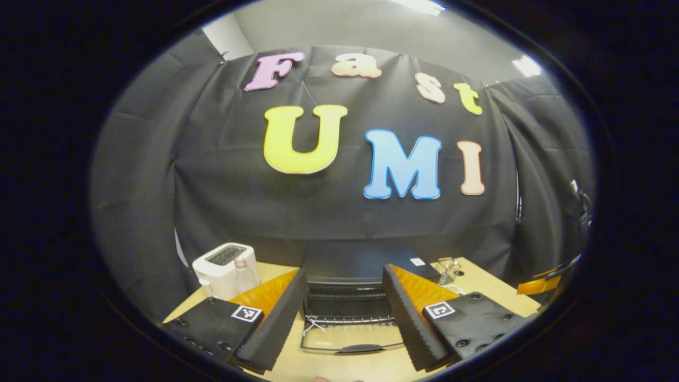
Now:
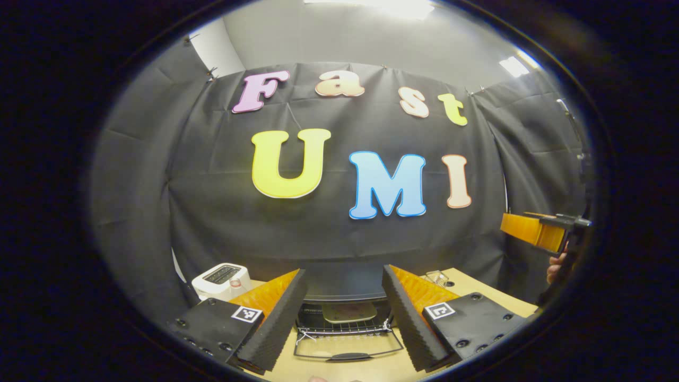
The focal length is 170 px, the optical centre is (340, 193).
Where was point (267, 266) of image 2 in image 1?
[275, 246]
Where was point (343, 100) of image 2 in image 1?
[360, 80]
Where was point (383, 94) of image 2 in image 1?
[400, 78]
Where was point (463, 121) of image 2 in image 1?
[479, 110]
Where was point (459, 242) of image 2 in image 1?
[470, 230]
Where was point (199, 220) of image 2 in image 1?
[205, 198]
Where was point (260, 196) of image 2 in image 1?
[271, 172]
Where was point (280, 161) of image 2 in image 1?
[294, 135]
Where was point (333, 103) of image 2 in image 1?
[350, 82]
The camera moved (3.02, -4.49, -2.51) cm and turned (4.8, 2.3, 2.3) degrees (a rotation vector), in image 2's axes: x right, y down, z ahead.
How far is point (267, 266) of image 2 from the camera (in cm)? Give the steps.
Match in image 1: (275, 246)
Lens distortion: too large to triangulate
Depth ≈ 66.5 cm
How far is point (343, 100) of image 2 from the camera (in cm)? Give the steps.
Match in image 1: (360, 80)
Lens distortion: too large to triangulate
Depth ≈ 71.7 cm
